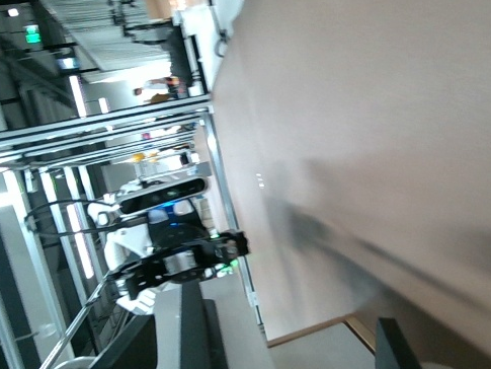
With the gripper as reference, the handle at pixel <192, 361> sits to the left.
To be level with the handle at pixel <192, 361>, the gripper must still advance 7.7 centimeters.
